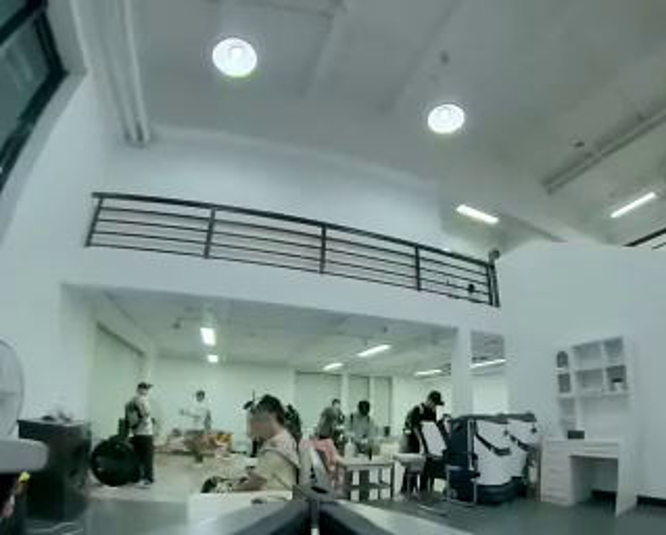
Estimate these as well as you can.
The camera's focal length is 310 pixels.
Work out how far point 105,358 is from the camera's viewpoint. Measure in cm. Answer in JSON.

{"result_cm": 406.1}

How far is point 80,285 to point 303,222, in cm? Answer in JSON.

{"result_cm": 286.0}

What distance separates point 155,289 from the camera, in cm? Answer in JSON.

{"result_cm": 320.9}

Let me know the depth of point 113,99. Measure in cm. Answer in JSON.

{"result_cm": 352.4}

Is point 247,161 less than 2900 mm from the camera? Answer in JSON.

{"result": false}

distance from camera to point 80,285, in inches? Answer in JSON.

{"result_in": 115.9}

